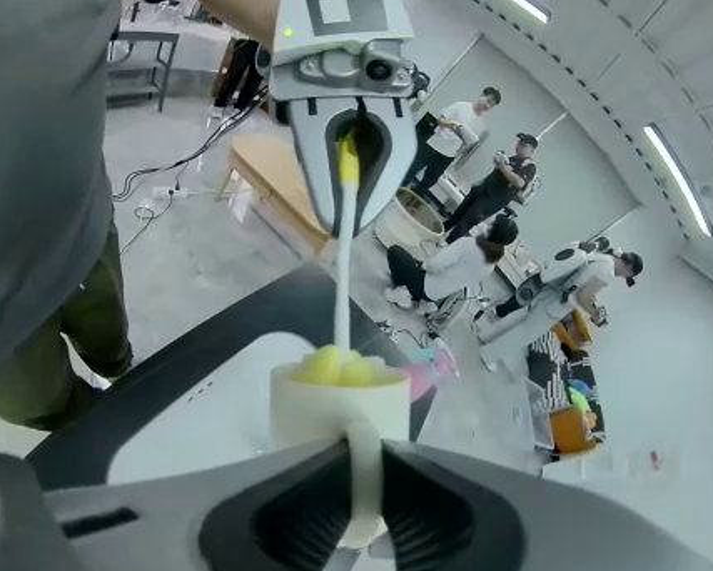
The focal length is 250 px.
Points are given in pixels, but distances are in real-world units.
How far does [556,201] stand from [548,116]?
125.4cm

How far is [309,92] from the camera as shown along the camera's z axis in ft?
0.542

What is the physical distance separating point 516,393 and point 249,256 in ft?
7.935

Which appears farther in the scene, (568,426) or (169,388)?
(568,426)

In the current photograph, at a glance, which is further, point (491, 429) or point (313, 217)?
point (491, 429)

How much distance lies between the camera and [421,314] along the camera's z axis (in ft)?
6.729

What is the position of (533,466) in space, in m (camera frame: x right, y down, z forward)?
(1.689, 1.693, 1.697)

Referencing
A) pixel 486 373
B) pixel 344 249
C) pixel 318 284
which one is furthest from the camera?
pixel 486 373

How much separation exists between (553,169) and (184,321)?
14.891ft

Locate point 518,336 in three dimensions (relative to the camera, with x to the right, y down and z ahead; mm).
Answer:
(1446, 427, 1959)

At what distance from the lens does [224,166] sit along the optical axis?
6.273 feet

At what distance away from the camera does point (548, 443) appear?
158.1 centimetres

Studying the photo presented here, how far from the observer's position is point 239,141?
135.1 centimetres

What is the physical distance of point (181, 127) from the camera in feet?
6.177

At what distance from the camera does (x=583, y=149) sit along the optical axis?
8.589 feet

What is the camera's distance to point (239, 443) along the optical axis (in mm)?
343

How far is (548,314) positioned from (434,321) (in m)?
0.967

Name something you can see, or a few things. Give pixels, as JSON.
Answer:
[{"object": "cup", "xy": [338, 404]}]
